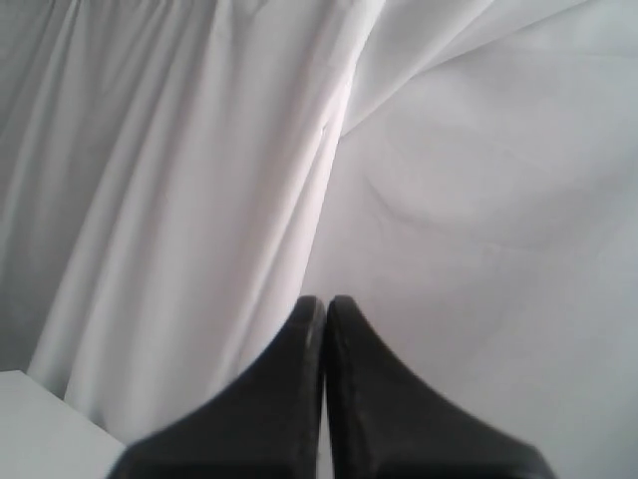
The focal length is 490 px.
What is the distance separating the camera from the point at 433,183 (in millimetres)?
705

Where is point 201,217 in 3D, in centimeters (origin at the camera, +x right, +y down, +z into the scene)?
(-19.5, -0.4, 82.4)

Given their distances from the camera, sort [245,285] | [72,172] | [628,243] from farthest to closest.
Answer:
1. [72,172]
2. [245,285]
3. [628,243]

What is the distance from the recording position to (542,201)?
2.051 ft

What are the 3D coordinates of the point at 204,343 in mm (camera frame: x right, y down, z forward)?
(-186, 204, 812)

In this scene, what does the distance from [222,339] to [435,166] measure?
1.396 feet

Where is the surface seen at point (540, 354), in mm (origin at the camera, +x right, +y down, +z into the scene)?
(267, 162, 595)

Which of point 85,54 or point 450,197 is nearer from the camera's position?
point 450,197

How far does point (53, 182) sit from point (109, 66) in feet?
0.944

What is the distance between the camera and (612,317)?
22.12 inches

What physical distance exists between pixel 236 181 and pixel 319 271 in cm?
19.9

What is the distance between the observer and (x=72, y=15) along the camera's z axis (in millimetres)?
1111

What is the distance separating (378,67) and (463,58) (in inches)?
4.91

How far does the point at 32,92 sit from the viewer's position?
115.1 centimetres

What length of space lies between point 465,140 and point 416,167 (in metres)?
0.077

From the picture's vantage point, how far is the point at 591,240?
0.587m

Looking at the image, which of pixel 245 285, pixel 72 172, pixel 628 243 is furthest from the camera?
pixel 72 172

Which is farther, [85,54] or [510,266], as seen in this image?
[85,54]

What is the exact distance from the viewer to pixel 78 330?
38.99 inches

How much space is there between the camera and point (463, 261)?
2.170 ft

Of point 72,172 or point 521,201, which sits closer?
point 521,201

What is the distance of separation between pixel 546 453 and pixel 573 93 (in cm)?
44.5

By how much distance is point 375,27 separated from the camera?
767 mm
